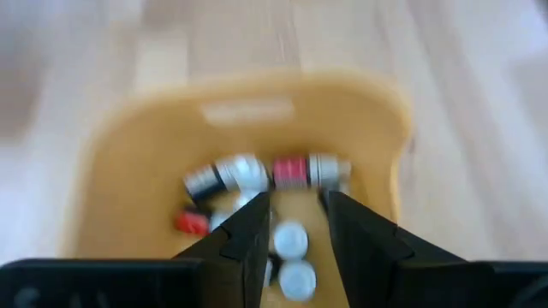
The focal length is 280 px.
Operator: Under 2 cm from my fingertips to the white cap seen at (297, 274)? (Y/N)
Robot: N
